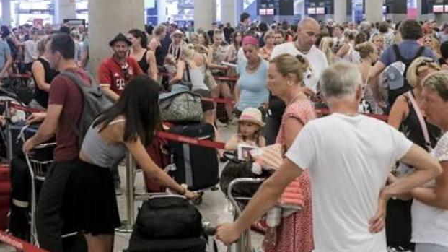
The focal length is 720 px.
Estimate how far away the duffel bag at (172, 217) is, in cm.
391.8
